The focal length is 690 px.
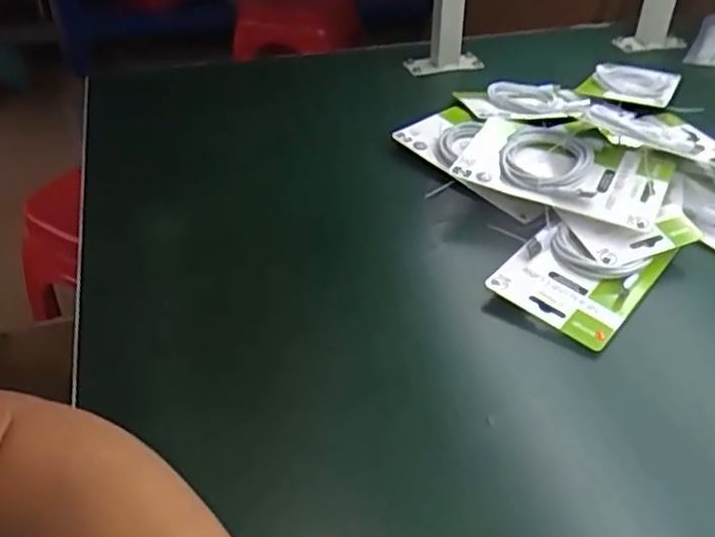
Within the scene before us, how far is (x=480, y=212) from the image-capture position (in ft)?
2.12

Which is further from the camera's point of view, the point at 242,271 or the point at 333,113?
the point at 333,113

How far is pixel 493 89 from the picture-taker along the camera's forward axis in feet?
2.52

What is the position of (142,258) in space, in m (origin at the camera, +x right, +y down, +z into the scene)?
(-0.189, -0.010, 0.622)

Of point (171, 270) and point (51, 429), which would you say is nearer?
point (51, 429)

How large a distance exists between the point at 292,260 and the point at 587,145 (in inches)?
11.07

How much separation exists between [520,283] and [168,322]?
333 mm

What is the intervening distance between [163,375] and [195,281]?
0.12 m

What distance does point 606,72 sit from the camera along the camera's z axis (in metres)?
0.79

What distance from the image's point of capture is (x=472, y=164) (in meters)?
0.60

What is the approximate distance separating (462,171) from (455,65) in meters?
0.31

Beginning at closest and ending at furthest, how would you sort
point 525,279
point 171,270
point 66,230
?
point 525,279 → point 171,270 → point 66,230

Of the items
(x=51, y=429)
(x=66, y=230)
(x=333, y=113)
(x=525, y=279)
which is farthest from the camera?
(x=66, y=230)

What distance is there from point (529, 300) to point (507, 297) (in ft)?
0.06

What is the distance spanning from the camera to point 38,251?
109.0cm

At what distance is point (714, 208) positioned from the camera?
0.58 meters

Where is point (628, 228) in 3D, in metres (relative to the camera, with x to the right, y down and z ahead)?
(0.220, -0.032, 0.543)

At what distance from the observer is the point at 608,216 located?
1.801ft

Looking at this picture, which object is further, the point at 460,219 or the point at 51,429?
the point at 460,219

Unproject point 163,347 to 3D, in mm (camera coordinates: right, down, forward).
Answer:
(-185, 75, 680)

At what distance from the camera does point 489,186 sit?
0.59 metres

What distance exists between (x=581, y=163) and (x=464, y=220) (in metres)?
0.12

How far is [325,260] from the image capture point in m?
0.62
